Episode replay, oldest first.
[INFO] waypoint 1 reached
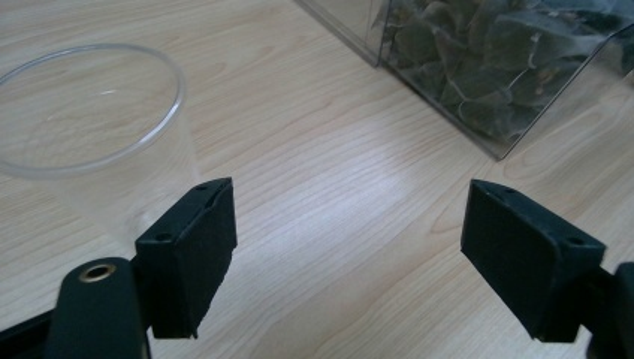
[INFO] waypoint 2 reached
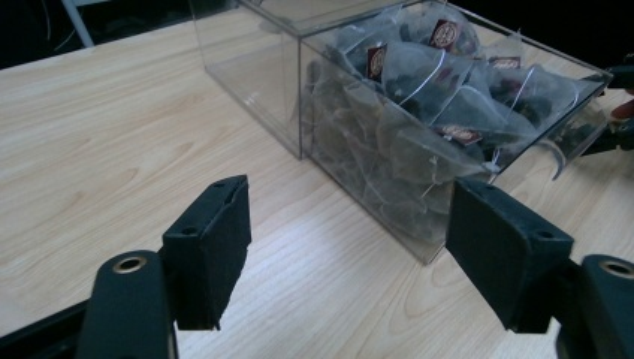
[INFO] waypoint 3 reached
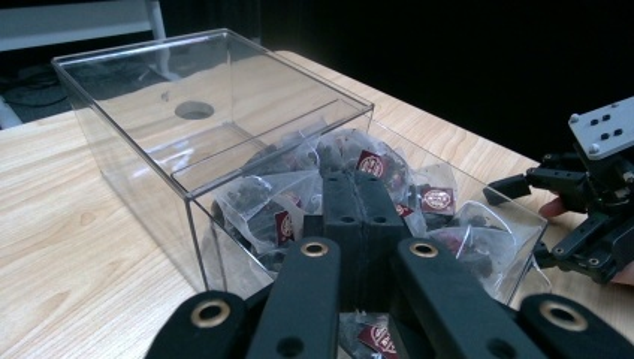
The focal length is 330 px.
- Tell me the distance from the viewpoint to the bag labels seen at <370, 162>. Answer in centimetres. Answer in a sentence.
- The depth at the bag labels seen at <370, 162> is 20.5 cm.
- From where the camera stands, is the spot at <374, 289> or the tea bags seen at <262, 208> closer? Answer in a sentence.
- Depth-wise, of the spot at <374, 289> and the tea bags seen at <262, 208>, the nearer is the spot at <374, 289>.
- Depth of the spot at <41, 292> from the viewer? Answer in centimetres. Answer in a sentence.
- The range from the camera to the spot at <41, 292> is 22.1 cm.
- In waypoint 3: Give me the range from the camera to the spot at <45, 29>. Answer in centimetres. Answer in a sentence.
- The estimated depth of the spot at <45, 29> from the camera is 129.2 cm.
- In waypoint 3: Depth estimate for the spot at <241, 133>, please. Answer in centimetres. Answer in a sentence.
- Looking through the camera, the spot at <241, 133> is about 38.3 cm away.
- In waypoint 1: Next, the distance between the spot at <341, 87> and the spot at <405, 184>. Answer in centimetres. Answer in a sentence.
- The Euclidean distance from the spot at <341, 87> to the spot at <405, 184> measures 10.7 cm.
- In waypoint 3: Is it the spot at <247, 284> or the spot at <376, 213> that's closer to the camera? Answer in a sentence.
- Out of the spot at <247, 284> and the spot at <376, 213>, closest to the camera is the spot at <376, 213>.
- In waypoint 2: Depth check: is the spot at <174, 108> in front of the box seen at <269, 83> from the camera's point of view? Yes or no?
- no
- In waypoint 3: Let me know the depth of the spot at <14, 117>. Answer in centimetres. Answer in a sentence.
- The spot at <14, 117> sits 128.9 cm from the camera.
